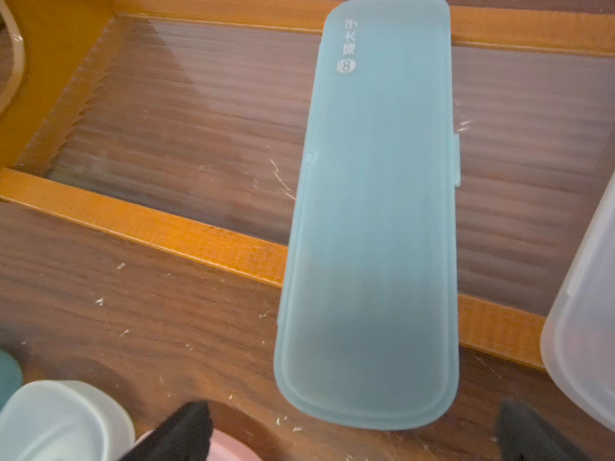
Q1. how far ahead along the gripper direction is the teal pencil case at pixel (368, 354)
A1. 3.2 cm.

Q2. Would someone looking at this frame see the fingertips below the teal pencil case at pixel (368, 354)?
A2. Yes.

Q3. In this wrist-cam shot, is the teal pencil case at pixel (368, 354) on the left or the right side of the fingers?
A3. Right.

